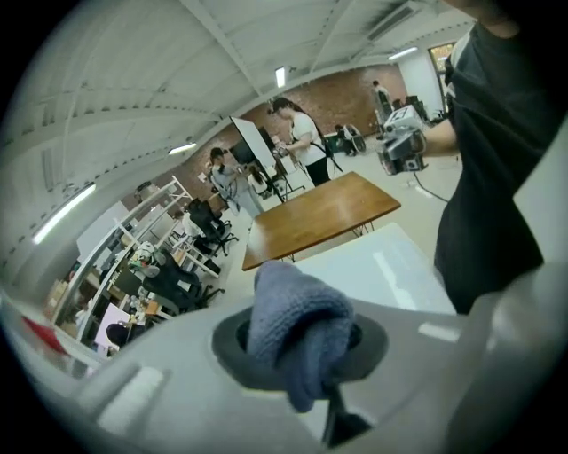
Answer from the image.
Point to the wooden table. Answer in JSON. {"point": [319, 213]}
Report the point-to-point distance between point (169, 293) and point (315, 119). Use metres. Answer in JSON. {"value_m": 5.11}
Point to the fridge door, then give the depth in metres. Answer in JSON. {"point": null, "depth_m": null}
